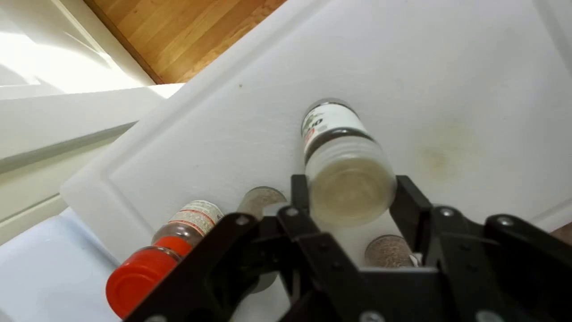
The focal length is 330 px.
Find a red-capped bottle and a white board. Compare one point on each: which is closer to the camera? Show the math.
Red-capped bottle: pixel (138, 277), depth ≈ 19.8 cm
White board: pixel (250, 116), depth ≈ 28.0 cm
Depths: 19.8 < 28.0
Closer to the camera: red-capped bottle
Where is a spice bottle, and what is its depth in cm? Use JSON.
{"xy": [333, 120], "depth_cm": 21.0}
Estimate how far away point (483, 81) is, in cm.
25.6
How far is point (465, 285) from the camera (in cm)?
8.0
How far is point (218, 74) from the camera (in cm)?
27.4
